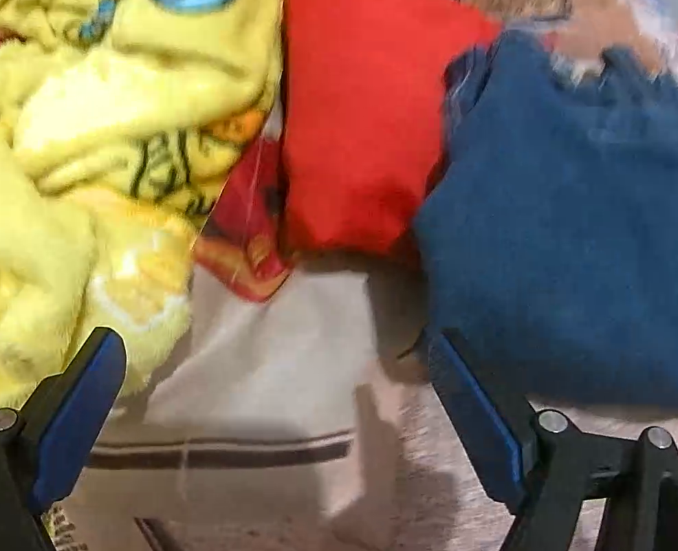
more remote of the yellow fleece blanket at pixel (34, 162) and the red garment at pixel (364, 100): red garment
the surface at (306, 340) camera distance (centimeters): 19.2
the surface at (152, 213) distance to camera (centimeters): 16.3
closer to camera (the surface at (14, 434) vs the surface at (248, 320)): surface at (14, 434)
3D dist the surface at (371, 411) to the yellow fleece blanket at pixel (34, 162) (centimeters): 17.8
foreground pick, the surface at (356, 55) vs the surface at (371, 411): surface at (371, 411)
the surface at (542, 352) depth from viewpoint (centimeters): 15.3
